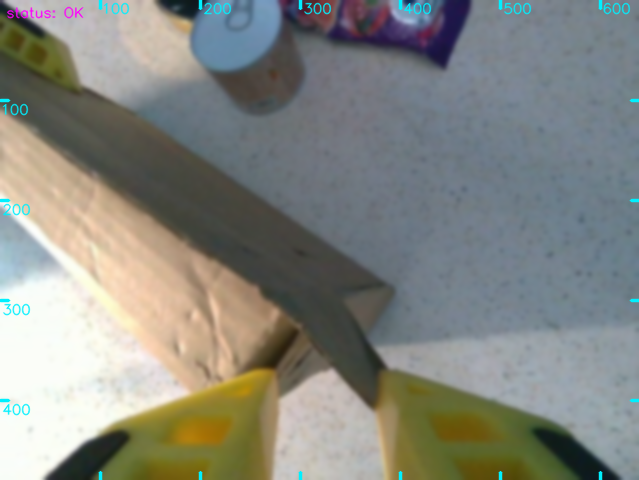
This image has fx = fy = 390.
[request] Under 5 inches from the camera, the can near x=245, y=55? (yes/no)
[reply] No.
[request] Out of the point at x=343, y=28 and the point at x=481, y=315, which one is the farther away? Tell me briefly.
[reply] The point at x=343, y=28, by depth.
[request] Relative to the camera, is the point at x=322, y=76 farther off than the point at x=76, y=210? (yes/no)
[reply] Yes.
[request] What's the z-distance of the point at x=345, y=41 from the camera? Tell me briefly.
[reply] Looks like 13.3 inches.
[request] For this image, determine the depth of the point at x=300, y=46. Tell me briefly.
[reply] Estimated at 13.8 inches.
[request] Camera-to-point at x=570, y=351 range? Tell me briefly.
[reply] 9.6 inches or so.
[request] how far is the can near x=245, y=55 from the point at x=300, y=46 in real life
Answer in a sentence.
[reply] I get 3.3 inches.
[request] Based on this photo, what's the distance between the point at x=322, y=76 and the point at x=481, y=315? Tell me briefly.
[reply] About 9.1 inches, straight-line.
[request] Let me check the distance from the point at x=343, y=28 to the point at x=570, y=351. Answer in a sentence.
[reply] It's about 11.5 inches.
